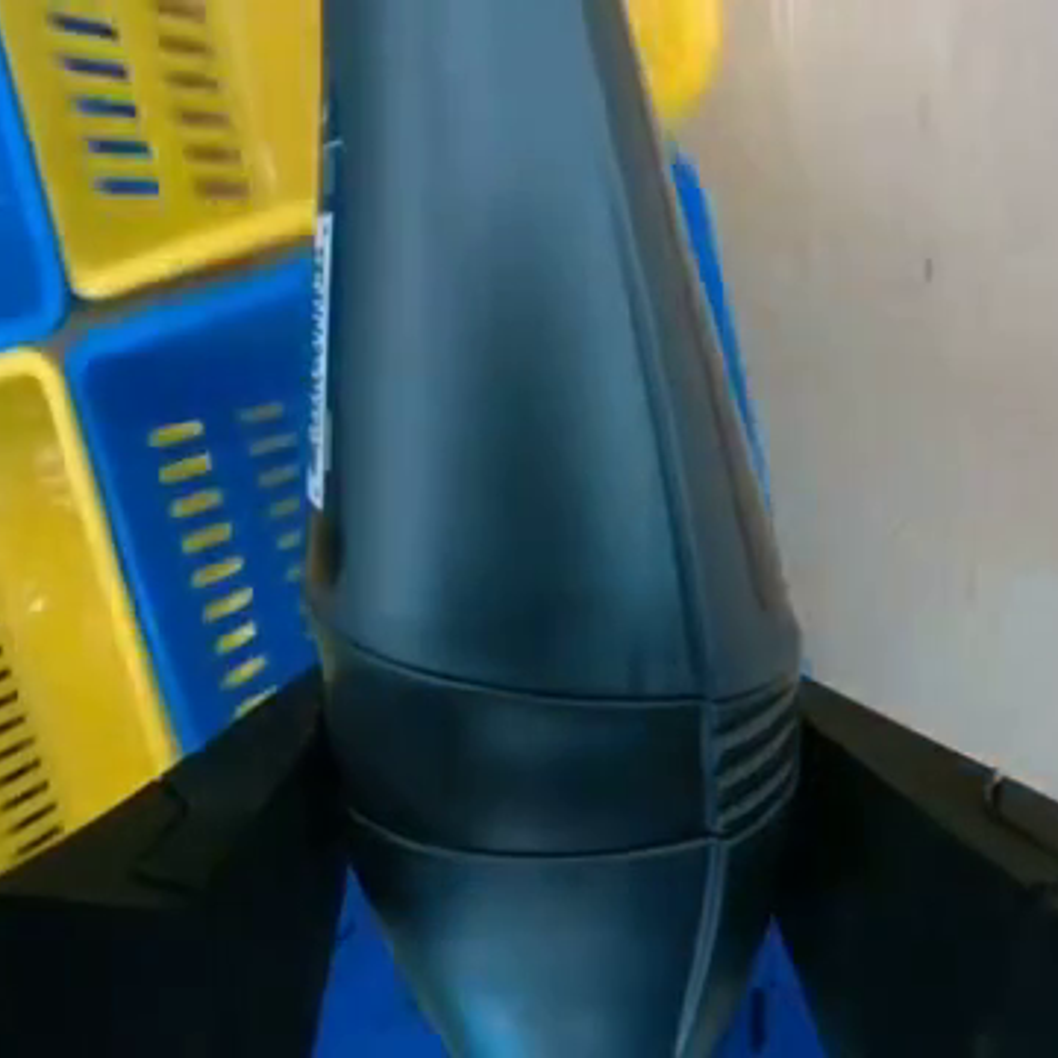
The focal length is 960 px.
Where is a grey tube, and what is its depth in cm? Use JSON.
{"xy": [527, 559], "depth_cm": 7.2}
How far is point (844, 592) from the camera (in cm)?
18.1
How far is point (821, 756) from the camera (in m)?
0.082
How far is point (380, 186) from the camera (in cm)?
7.1
